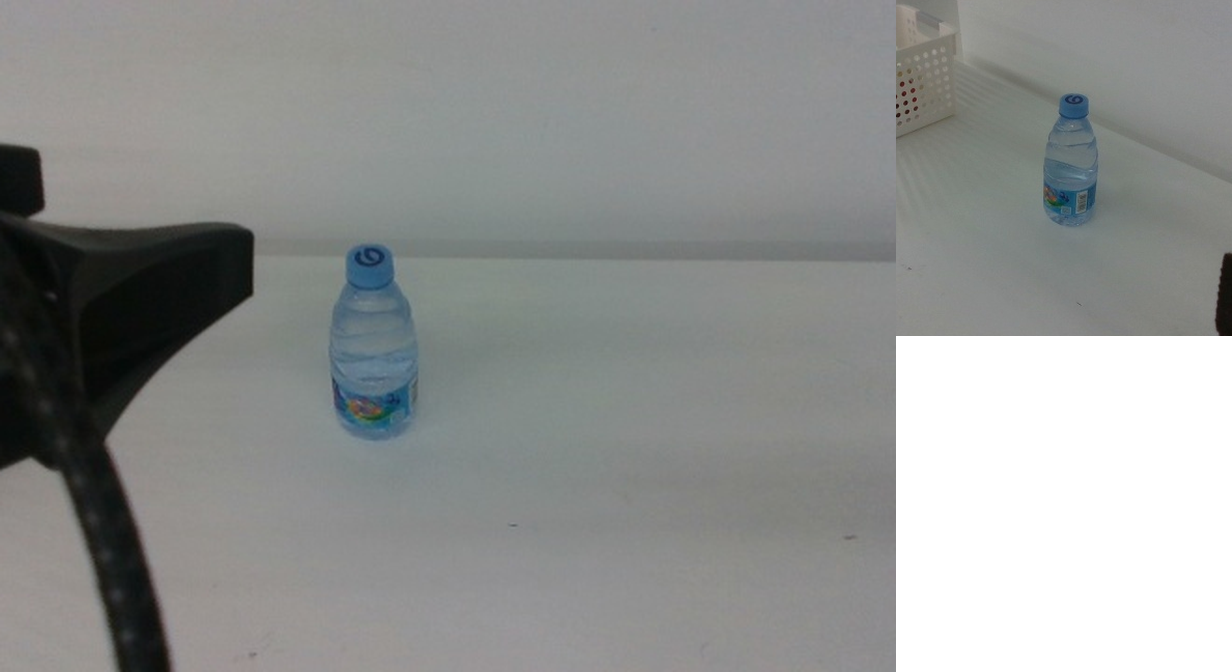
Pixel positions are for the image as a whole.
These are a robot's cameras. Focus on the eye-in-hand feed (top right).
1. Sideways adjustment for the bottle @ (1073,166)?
3.4 centimeters right
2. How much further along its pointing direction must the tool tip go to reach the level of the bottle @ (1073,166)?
approx. 40.3 centimeters
